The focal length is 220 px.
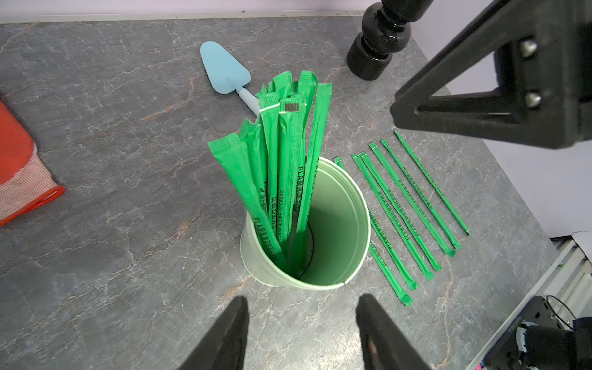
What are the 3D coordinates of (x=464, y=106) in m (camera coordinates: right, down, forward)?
(0.078, -0.034, 0.101)

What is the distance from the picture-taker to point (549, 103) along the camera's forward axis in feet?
0.254

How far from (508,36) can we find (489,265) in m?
0.483

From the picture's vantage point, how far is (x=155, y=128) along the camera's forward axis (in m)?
0.329

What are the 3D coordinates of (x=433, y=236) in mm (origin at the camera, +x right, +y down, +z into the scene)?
(250, 87, 397)

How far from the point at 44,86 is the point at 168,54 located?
0.551 ft

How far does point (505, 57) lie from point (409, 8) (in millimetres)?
394

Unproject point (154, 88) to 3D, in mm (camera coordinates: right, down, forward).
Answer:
(-224, -143, 351)

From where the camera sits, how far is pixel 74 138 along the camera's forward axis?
296 mm

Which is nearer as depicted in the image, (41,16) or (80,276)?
(80,276)

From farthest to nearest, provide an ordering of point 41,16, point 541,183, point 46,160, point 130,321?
point 541,183, point 41,16, point 46,160, point 130,321

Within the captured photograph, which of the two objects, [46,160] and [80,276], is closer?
[80,276]

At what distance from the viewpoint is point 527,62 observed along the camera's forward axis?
0.076m

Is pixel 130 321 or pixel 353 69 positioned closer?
pixel 130 321

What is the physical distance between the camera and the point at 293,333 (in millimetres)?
285

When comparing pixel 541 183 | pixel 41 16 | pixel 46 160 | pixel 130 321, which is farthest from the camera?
pixel 541 183

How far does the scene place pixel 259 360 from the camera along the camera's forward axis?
265mm

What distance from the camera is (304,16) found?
519 mm

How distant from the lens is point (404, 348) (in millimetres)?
66

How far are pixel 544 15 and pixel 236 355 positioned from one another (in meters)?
0.149

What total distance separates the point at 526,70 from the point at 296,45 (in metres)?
0.477

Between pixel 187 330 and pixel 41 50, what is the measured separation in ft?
1.394

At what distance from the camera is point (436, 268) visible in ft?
1.229
